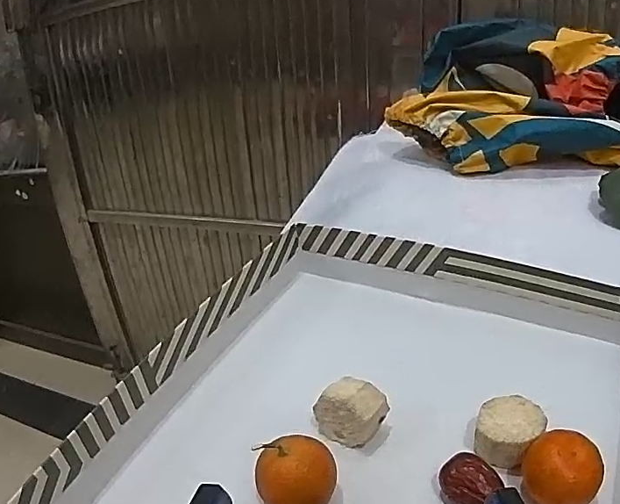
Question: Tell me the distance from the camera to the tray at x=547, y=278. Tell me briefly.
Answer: It's 28 centimetres away.

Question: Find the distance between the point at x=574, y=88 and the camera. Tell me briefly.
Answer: I'd say 54 centimetres.

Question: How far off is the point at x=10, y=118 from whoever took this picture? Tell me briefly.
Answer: 135 centimetres.

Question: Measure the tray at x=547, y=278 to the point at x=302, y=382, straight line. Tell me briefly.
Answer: Best guess: 15 centimetres.

